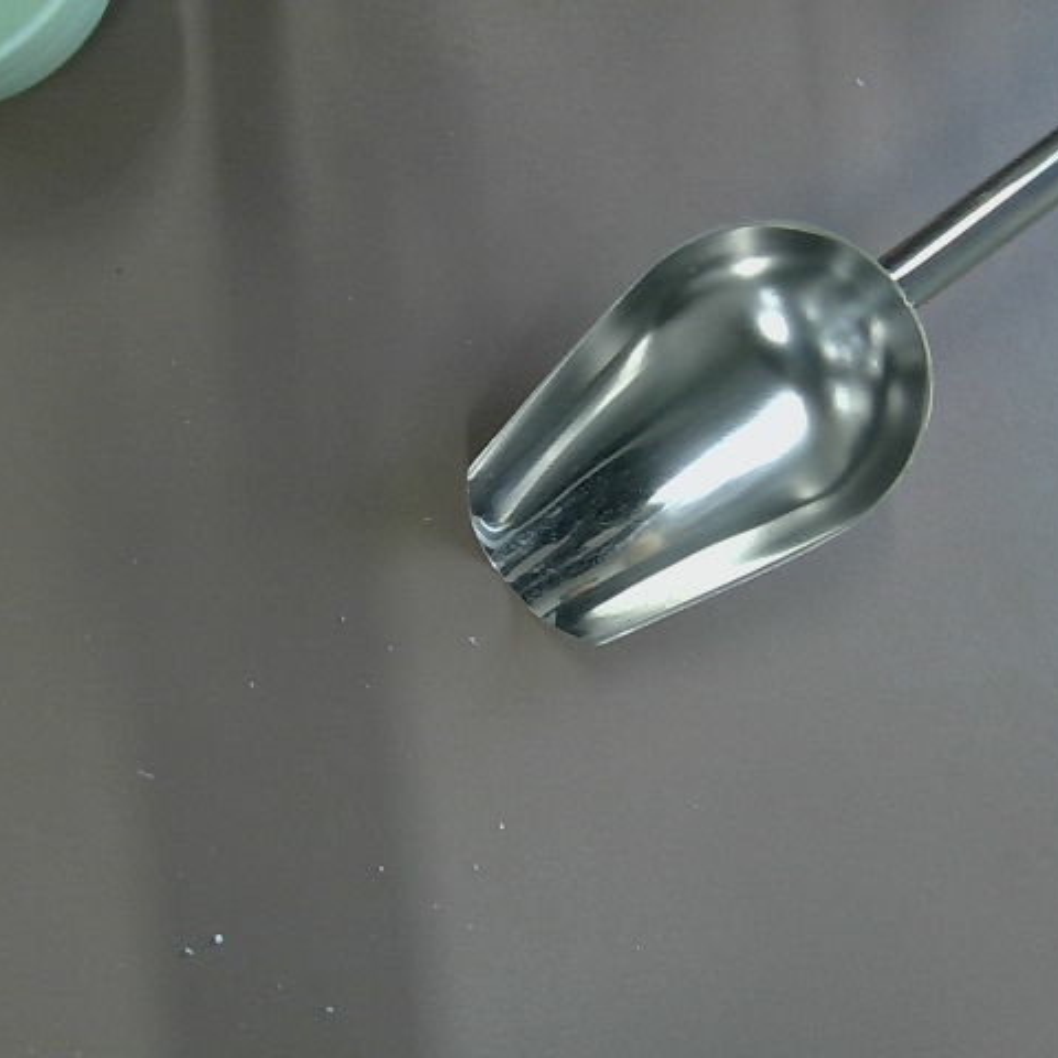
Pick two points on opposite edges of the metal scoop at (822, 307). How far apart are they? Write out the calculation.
Real size: about 7.7 cm
Edge pixels: (749, 225), (926, 422)
Size in the image = sqrt((926 - 749)^2 + (422 - 225)^2) = 265 px
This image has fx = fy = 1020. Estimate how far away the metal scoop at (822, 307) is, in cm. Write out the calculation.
Depth = focal length * real size / size in the image = 1020 * 7.7 / 265 = 29.6 cm
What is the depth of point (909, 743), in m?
0.339
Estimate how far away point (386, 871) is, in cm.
34.1
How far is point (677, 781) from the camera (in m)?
0.340
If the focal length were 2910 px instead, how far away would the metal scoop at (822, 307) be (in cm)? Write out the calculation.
Depth = focal length * real size / size in the image = 2910 * 7.7 / 265 = 84.6 cm
